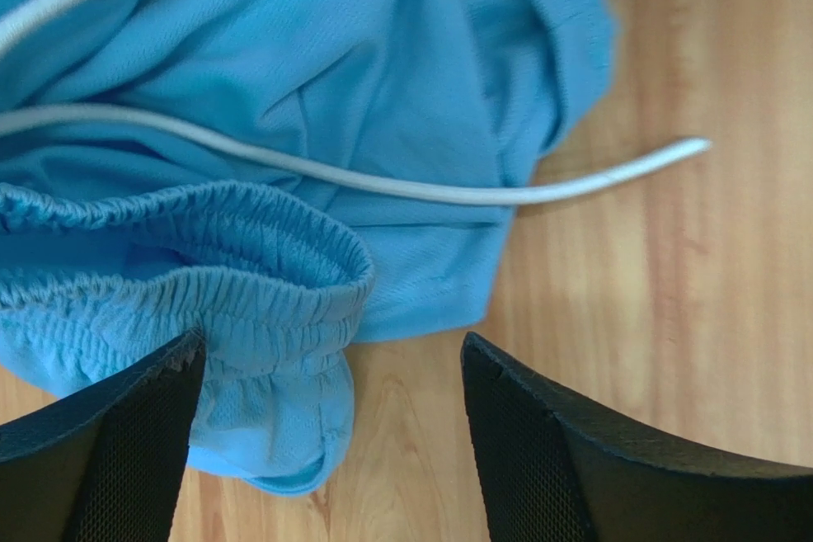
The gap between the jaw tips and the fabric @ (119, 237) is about 3in.
